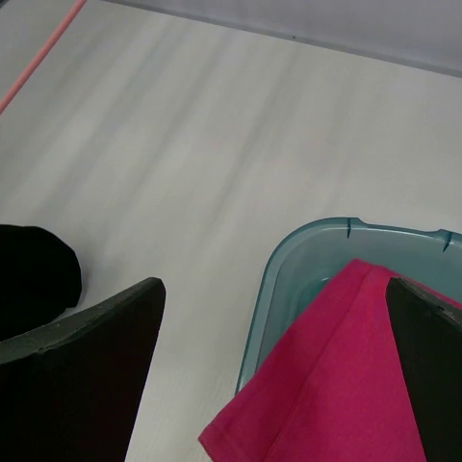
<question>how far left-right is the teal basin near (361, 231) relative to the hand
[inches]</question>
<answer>3.3 right</answer>
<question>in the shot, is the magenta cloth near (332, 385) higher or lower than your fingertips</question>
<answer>lower</answer>
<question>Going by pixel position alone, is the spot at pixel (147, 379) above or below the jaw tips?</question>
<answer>below</answer>
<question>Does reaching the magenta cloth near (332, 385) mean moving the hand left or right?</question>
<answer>right</answer>
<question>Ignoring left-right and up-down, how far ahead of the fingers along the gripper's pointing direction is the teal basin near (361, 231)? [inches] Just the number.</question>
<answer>6.6</answer>
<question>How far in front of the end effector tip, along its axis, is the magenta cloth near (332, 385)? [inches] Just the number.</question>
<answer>1.4</answer>
